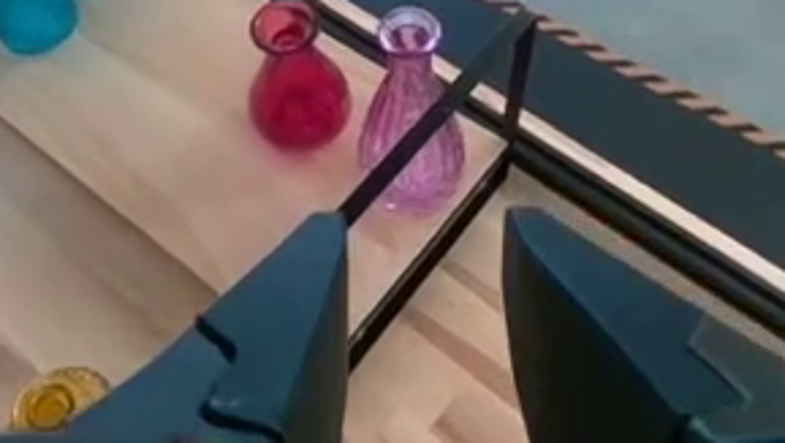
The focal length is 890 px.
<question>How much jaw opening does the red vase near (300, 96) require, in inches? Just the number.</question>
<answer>2.1</answer>
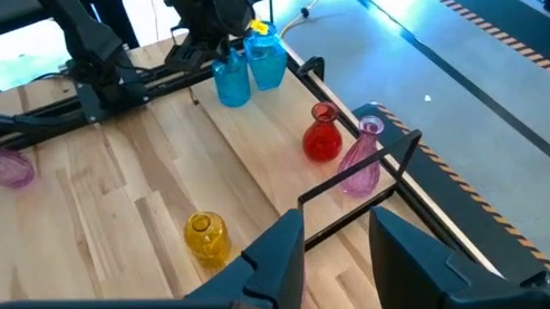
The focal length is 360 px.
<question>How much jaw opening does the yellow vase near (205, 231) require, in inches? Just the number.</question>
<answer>2.5</answer>
